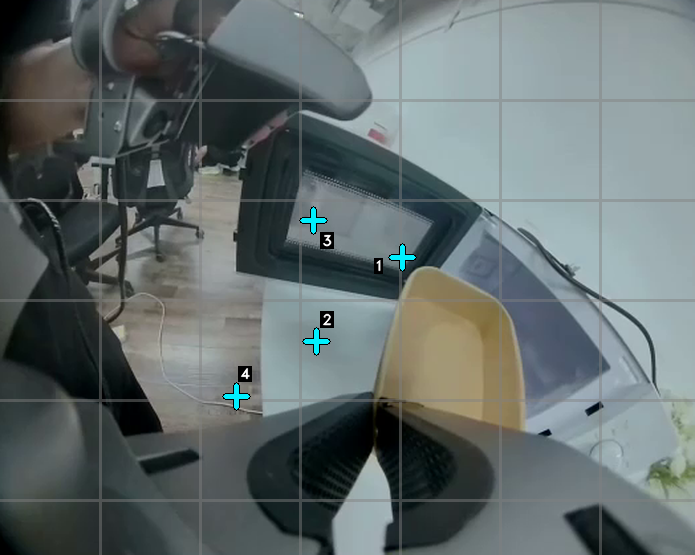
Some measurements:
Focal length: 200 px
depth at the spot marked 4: 80 centimeters
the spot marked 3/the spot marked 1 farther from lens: the spot marked 1
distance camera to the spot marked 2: 29 centimeters
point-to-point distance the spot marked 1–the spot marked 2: 22 centimeters
